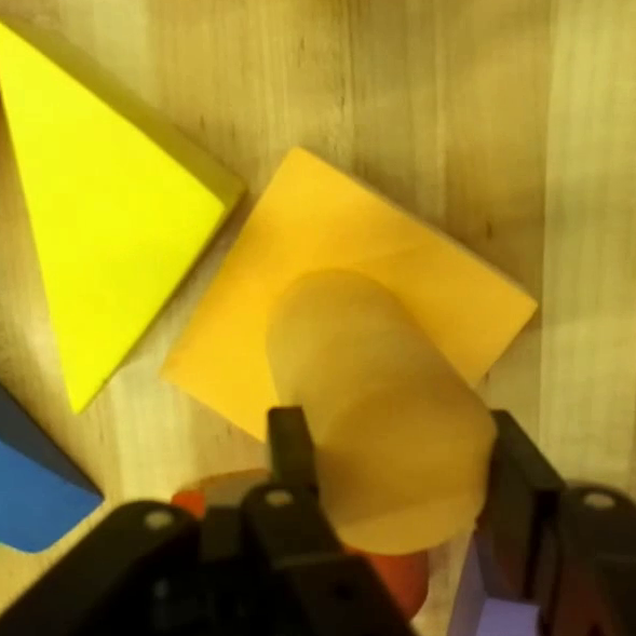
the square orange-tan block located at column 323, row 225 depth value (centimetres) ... 20.7
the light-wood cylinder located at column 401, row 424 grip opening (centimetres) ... 3.1
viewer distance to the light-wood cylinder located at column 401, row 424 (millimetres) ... 145
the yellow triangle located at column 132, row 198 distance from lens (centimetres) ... 19.6
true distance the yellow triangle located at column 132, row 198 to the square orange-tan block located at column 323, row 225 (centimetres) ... 5.0
